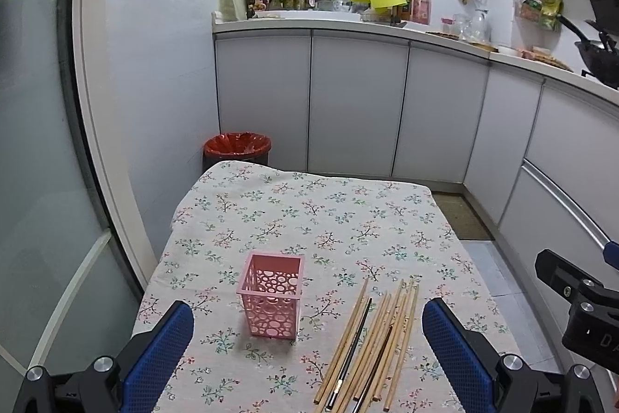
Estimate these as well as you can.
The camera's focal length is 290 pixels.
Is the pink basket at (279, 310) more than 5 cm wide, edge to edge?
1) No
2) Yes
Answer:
2
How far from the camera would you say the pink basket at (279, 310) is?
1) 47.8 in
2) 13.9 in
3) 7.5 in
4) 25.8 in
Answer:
2
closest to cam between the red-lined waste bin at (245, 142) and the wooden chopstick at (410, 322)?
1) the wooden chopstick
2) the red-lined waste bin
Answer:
1
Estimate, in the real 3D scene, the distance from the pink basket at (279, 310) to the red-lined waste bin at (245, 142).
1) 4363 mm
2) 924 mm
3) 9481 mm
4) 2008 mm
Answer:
2
